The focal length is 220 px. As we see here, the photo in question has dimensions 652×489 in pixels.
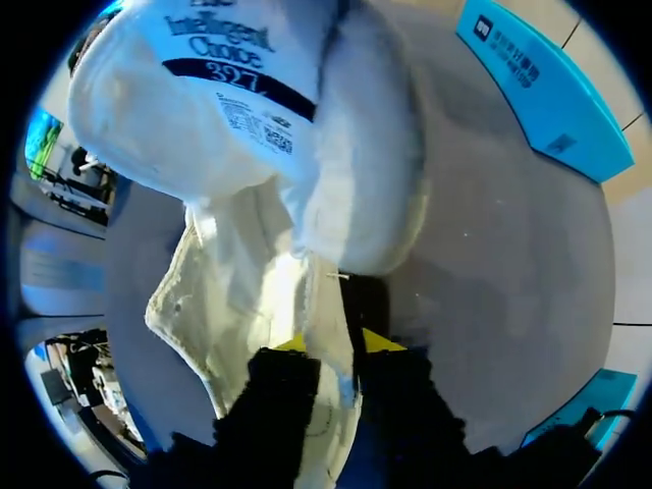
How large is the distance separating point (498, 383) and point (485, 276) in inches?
4.76

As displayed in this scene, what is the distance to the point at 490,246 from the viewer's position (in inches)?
6.54

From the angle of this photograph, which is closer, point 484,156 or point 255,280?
point 255,280

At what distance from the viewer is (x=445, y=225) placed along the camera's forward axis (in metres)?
0.170

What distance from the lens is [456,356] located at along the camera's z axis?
0.153 metres

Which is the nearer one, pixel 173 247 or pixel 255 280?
pixel 255 280

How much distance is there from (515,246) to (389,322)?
15.3cm

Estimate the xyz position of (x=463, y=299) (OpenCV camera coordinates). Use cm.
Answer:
(10.6, 4.2, 16.1)

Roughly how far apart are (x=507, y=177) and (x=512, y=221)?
0.052 metres

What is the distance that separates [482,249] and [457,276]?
0.124ft

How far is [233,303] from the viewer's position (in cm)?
15.1

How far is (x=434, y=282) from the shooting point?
0.164 m

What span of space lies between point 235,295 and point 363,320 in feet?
0.333

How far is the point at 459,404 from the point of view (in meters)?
0.145

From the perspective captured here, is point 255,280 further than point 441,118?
No

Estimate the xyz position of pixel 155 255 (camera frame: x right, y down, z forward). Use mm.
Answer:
(-208, 5, 175)

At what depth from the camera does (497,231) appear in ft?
0.550

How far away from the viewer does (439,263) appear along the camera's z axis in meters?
0.166

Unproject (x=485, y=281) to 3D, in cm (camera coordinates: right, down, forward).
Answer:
(13.2, 2.8, 16.2)

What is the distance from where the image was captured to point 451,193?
0.174 m

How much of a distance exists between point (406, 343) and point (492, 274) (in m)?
0.103
